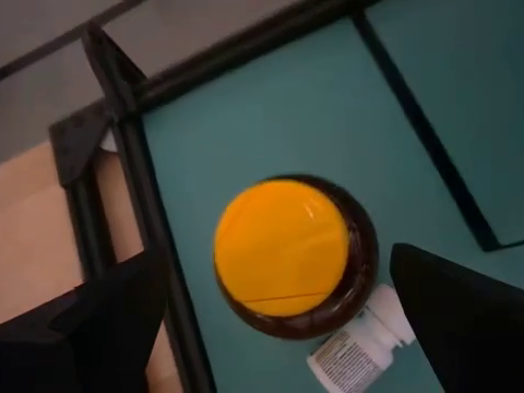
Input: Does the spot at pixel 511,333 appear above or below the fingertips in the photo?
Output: below
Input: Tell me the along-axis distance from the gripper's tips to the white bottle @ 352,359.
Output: 60 mm
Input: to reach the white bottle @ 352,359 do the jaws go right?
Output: yes
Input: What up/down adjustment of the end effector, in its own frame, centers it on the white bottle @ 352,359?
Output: 98 mm down
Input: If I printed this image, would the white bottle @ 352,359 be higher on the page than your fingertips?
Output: no
